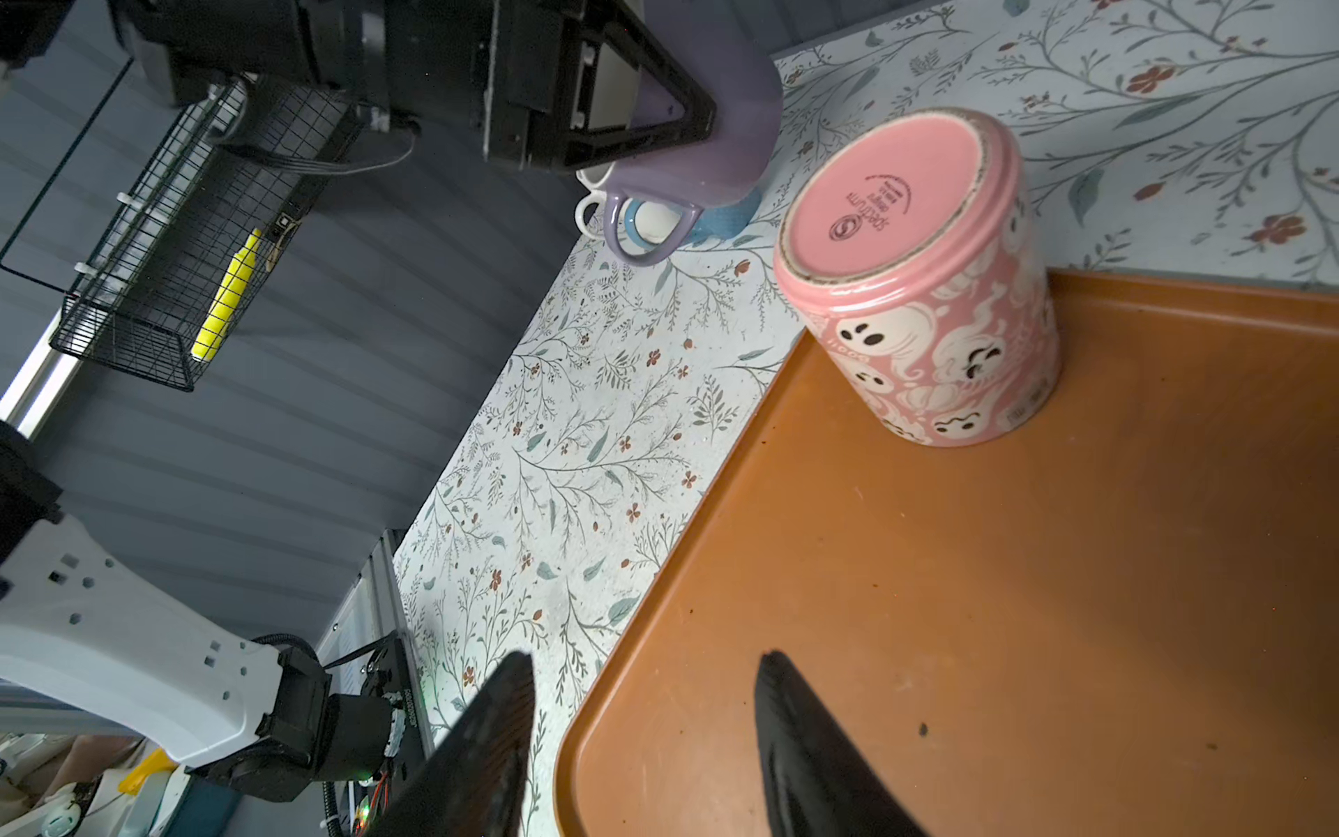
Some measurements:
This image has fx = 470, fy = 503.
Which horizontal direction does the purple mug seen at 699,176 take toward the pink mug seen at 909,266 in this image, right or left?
right

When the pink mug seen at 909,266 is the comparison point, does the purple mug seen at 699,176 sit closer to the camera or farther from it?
farther

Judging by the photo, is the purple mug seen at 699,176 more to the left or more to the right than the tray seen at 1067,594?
left

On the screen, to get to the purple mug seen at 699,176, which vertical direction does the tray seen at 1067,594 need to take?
up

